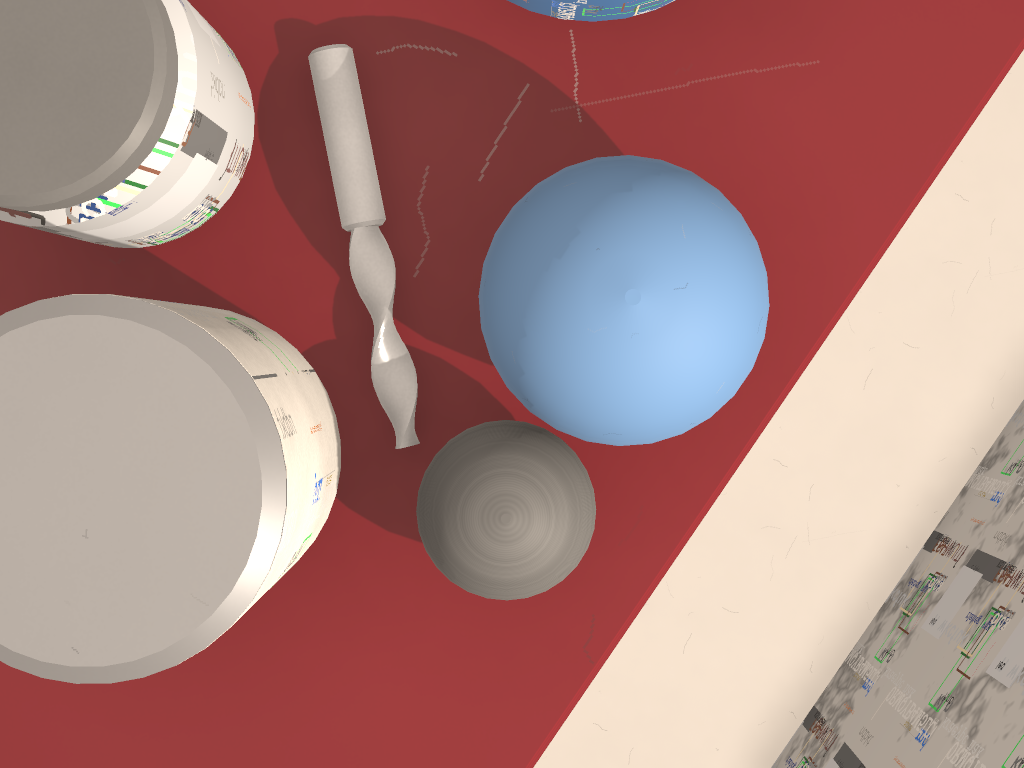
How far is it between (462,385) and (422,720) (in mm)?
85

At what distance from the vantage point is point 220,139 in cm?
38.0

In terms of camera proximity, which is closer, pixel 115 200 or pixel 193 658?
pixel 115 200

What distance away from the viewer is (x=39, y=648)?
31.9 cm

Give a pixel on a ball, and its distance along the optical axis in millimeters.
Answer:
[624,300], 361 millimeters

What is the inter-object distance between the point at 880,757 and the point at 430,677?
0.783m

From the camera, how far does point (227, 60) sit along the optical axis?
1.286 ft

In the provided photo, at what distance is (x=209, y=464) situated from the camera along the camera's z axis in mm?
318

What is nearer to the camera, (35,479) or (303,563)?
(35,479)

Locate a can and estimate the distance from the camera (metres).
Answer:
(149, 480), 0.318 metres

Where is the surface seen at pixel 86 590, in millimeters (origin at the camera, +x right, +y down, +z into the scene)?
(-80, 39, 319)

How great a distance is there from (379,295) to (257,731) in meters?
0.114

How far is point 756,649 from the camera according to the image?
1.358 meters

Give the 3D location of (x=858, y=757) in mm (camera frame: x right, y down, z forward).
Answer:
(240, 259, 1184)

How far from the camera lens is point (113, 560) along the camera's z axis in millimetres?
319

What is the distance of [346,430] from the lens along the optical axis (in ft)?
1.405

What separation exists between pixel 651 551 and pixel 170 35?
7.01 inches

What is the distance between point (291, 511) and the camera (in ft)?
1.089

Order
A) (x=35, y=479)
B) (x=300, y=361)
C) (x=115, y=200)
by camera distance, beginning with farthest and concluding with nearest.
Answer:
(x=300, y=361) > (x=115, y=200) > (x=35, y=479)
